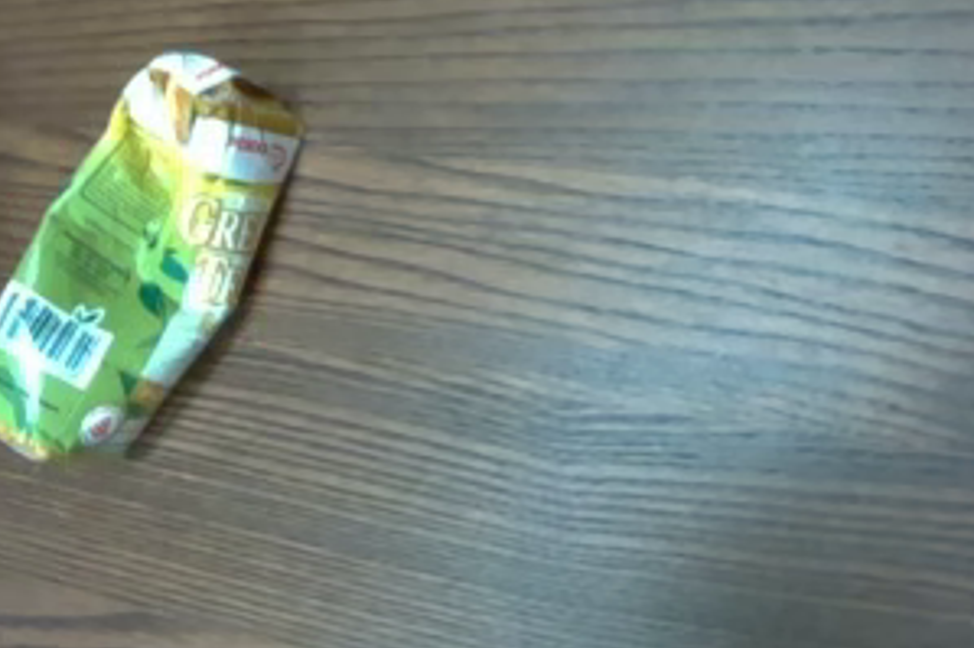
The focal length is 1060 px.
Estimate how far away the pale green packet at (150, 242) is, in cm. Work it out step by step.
Actual span ≈ 13.2 cm
Edge pixels: (20, 451), (250, 84)
Span in pixels = √((250 - 20)² + (451 - 84)²) = 433 px
Depth = focal length × actual span / span in pixels = 1060 × 13.2 / 433 = 32.3 cm
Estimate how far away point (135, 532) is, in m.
0.36
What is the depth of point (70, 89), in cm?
40.1
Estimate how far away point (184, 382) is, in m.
0.37
